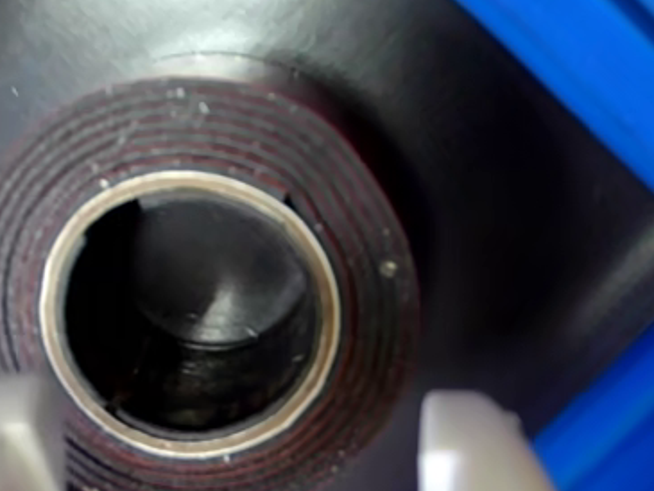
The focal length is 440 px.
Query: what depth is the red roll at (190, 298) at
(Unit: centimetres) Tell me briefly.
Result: The depth of the red roll at (190, 298) is 14.2 centimetres.
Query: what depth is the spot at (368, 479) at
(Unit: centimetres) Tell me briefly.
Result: The depth of the spot at (368, 479) is 14.0 centimetres.
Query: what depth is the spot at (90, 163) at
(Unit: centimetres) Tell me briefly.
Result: The depth of the spot at (90, 163) is 11.6 centimetres.
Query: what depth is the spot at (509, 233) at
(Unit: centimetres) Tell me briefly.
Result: The depth of the spot at (509, 233) is 13.5 centimetres.
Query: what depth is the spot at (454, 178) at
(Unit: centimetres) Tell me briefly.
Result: The depth of the spot at (454, 178) is 13.6 centimetres.
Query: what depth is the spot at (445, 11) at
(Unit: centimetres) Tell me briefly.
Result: The depth of the spot at (445, 11) is 13.4 centimetres.
